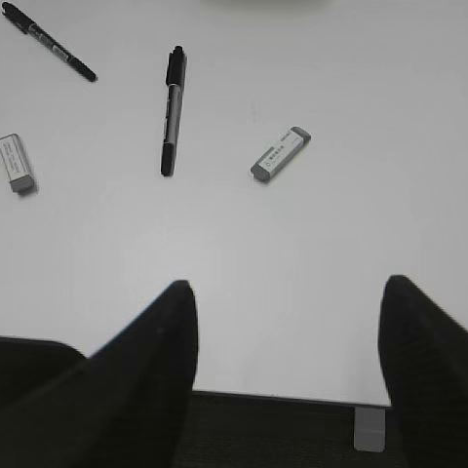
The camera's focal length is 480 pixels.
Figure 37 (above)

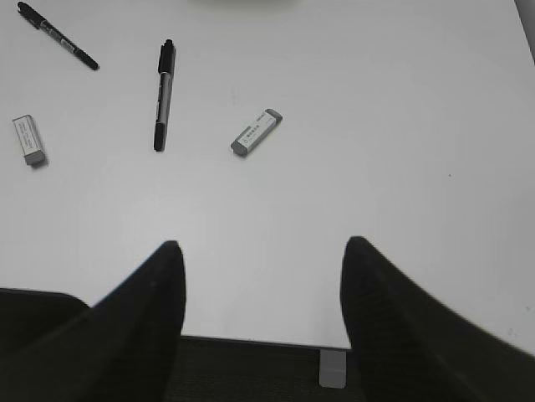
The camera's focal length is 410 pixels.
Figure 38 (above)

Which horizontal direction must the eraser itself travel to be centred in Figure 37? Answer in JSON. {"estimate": "right"}
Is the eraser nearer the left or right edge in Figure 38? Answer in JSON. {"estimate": "left"}
